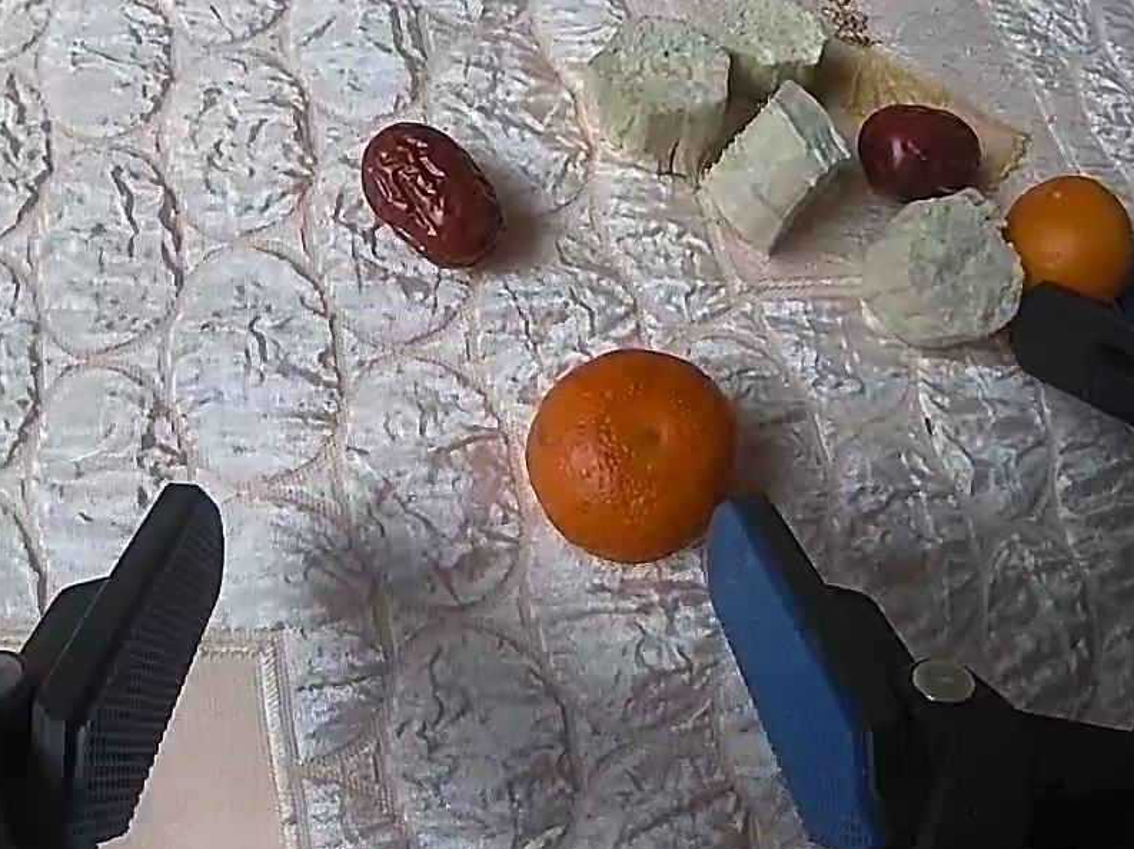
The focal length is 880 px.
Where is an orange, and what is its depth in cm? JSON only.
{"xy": [635, 440], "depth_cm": 12.4}
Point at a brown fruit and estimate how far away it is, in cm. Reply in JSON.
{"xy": [421, 182], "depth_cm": 14.8}
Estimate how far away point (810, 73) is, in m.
0.17
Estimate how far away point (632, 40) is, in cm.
16.6
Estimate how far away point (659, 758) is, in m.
0.13
